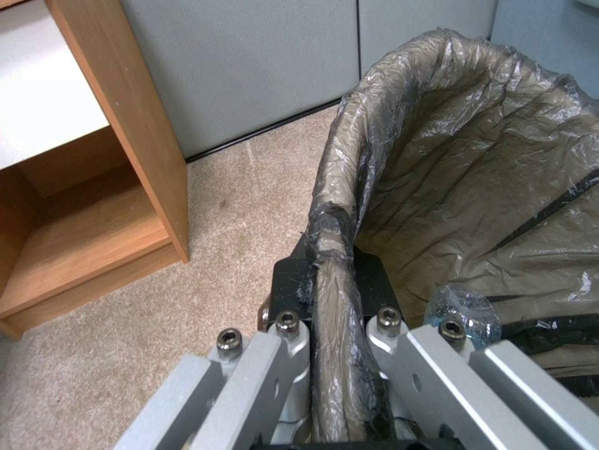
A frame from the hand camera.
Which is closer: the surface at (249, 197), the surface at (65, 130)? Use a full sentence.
From the camera's viewpoint, the closer of the surface at (249, 197) and the surface at (65, 130) is the surface at (65, 130).
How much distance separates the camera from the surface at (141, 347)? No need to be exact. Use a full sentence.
In this image, the depth of the surface at (141, 347) is roughly 563 millimeters.
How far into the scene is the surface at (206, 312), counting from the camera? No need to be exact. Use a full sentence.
Seen from the camera, the surface at (206, 312) lies at a depth of 582 millimeters.
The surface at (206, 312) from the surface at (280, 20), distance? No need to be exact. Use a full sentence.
Taking depth into account, the surface at (206, 312) and the surface at (280, 20) are 502 millimeters apart.
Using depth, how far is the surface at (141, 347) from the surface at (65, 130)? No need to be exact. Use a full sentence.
The real-world distance between the surface at (141, 347) and the surface at (65, 130) is approximately 306 millimeters.
